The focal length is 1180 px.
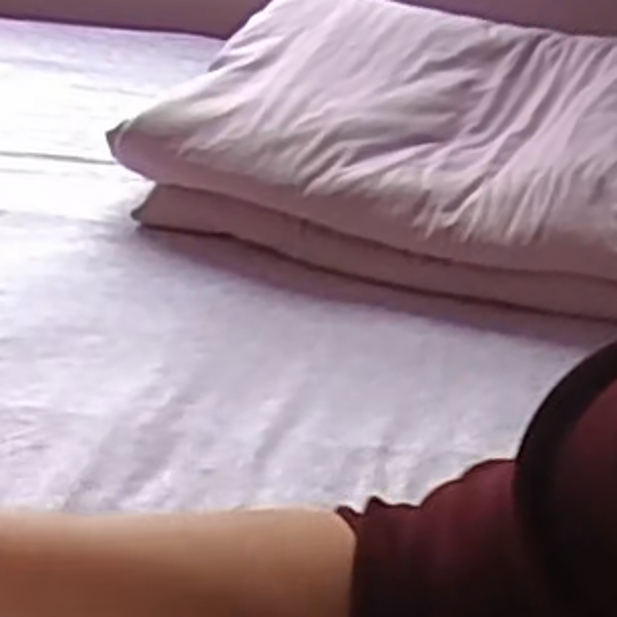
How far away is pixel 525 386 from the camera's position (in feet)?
3.228

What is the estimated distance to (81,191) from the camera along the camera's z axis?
48.88 inches

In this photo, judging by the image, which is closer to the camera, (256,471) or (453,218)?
(256,471)

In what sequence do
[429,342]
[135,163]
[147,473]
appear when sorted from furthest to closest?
[135,163]
[429,342]
[147,473]

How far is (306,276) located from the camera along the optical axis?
111.1cm

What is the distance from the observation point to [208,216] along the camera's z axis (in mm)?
1142

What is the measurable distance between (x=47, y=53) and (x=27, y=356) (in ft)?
2.047

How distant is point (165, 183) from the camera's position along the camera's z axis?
45.80 inches

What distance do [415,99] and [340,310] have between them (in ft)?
0.852

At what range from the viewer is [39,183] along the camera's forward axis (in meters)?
1.257

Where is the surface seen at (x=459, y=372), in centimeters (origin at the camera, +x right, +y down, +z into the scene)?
(12.8, 5.5, 99.8)

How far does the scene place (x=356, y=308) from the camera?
3.515 ft

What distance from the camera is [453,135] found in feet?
3.862

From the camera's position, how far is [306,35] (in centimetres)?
129.3

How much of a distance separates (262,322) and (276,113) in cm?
22.9

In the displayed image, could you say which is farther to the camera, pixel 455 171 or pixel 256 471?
pixel 455 171

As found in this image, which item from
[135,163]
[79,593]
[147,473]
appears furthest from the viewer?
[135,163]

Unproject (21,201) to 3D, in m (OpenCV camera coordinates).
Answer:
(-0.291, -0.108, 1.225)

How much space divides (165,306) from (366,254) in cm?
18.8

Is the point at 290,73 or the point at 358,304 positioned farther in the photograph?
the point at 290,73

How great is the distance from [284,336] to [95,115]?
0.476 m

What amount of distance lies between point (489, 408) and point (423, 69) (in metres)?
0.437

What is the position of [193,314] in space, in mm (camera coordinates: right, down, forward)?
(-102, 5, 1071)
